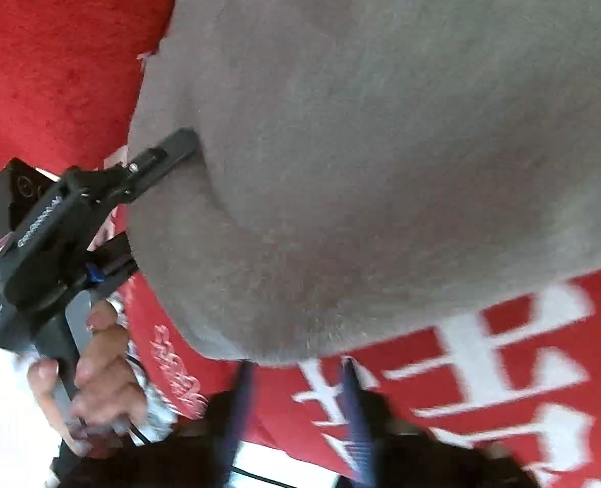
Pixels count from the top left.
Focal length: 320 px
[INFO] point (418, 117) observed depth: 0.095 metres
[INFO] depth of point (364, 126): 0.111 metres
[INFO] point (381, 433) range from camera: 0.073 metres
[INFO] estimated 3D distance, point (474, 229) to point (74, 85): 0.312 metres
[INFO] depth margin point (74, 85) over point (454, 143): 0.112 metres
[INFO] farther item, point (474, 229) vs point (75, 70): Point (75, 70)
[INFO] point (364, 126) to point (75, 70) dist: 0.252 metres
